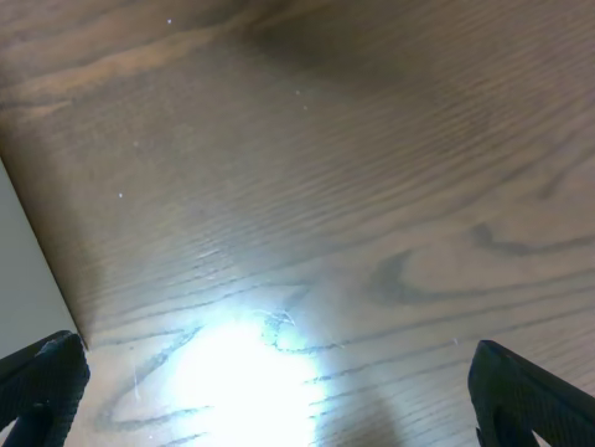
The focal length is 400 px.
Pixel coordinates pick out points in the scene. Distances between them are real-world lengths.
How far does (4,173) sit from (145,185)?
0.322 feet

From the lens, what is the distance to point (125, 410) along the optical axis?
29.5 cm

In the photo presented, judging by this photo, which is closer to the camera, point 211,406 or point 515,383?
point 515,383

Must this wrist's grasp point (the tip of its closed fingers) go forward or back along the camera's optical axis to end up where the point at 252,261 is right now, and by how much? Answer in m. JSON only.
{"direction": "forward", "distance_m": 0.193}

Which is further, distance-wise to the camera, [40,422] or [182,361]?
[182,361]

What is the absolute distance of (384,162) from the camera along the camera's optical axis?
28.6cm

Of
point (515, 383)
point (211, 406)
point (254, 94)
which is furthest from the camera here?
point (211, 406)

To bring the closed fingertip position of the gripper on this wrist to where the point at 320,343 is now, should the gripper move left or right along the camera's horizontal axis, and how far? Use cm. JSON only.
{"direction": "right", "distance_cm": 2.3}

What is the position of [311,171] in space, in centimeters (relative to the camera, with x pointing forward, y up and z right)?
(28.4, 3.6, 1.0)

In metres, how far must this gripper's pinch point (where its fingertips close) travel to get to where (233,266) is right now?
0.197

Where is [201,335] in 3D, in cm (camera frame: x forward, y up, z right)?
(29.2, -8.2, -7.1)

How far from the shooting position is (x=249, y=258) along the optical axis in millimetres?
288

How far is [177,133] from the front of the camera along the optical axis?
275mm

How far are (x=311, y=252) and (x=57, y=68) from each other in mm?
219

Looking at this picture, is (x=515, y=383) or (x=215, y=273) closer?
(x=515, y=383)

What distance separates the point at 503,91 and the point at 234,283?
0.231m

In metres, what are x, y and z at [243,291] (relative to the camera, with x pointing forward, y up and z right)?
(0.290, -0.049, -0.039)

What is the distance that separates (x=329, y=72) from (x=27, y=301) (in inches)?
9.76

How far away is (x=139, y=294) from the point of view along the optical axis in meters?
0.286

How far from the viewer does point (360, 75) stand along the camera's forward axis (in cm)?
27.9

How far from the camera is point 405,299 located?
0.298 meters

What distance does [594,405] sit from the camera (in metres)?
0.066

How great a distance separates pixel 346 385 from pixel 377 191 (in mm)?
145

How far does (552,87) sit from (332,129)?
154 millimetres

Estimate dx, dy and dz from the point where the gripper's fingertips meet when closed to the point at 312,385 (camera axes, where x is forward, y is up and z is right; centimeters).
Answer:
(20.6, -8.6, 1.8)

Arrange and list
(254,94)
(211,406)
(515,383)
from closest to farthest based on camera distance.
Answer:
(515,383) → (254,94) → (211,406)

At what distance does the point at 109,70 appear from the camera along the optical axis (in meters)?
0.268
